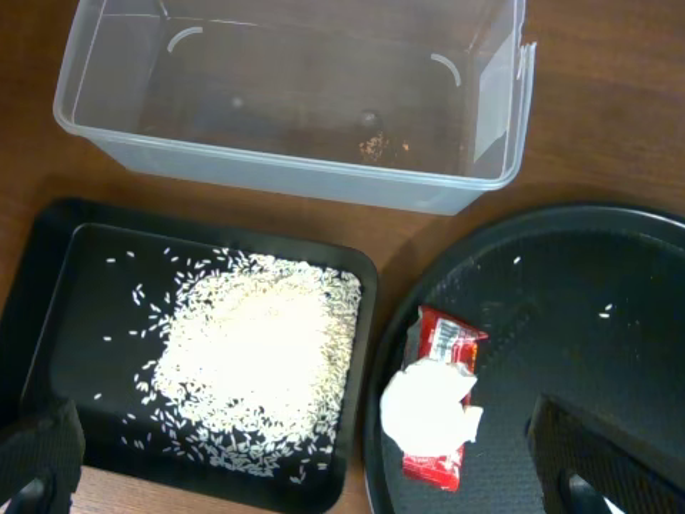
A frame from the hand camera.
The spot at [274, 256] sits 38 cm from the camera.
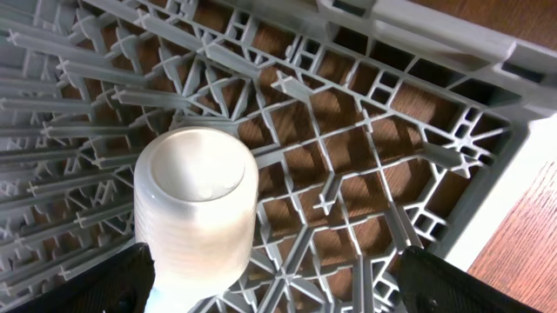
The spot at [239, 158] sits 14 cm from the camera.
